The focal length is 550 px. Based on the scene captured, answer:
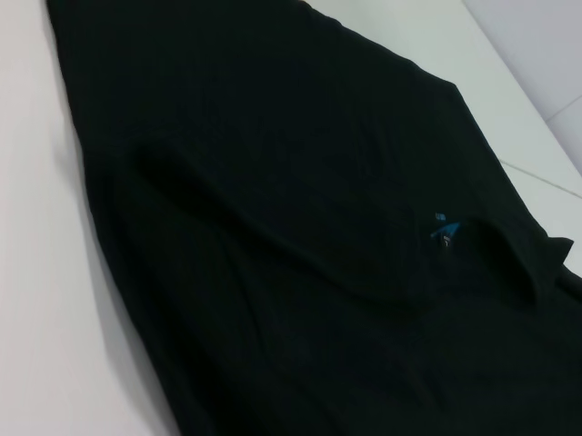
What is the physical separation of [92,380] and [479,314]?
0.288 m

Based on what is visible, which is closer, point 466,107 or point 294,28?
point 294,28

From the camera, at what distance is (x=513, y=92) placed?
2.984 ft

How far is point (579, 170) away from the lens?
90.6cm

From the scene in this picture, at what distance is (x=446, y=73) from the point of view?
0.708 m

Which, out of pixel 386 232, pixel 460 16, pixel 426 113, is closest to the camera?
pixel 386 232

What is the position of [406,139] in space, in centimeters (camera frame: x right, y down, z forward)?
(10.9, -7.3, 49.6)

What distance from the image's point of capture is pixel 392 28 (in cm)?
65.4

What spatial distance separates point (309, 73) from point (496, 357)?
0.256 metres

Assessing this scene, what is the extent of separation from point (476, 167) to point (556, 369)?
22.4 cm

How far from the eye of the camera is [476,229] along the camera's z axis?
0.477 meters

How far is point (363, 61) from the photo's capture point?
1.749 feet

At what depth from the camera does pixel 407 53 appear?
2.102 ft

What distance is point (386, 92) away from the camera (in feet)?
1.737

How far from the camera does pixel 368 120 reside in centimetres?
46.7

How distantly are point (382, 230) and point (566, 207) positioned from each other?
462 mm

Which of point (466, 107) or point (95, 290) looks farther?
point (466, 107)

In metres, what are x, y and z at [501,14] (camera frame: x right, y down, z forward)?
(0.389, -0.370, 1.005)

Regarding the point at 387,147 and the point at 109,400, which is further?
the point at 387,147

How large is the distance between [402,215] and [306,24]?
0.207 meters

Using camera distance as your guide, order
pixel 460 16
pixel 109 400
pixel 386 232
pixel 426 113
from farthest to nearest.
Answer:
pixel 460 16 → pixel 426 113 → pixel 386 232 → pixel 109 400

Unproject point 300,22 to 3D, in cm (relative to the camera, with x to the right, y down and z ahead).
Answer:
(1.4, -17.5, 49.0)

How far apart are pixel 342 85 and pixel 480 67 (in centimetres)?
47.7
